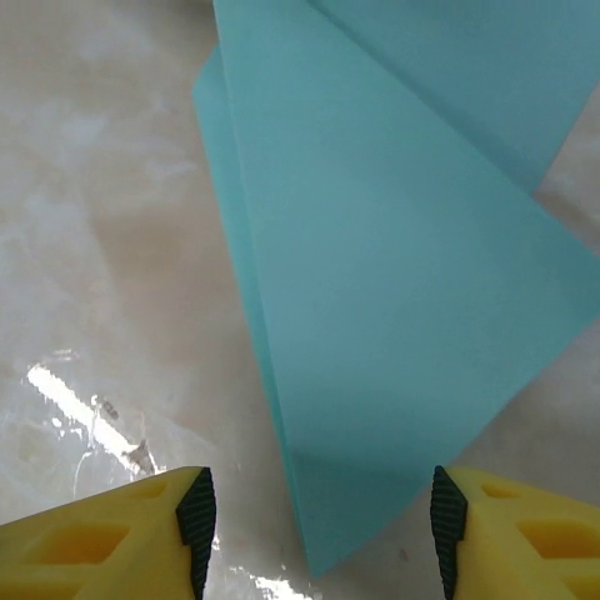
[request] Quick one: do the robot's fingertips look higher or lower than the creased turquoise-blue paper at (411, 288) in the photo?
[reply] lower
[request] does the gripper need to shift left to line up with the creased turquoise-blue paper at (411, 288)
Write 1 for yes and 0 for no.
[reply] 0
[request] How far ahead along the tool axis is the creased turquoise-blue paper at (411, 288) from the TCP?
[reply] 5 centimetres
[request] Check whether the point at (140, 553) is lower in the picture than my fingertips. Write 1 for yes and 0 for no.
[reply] 1
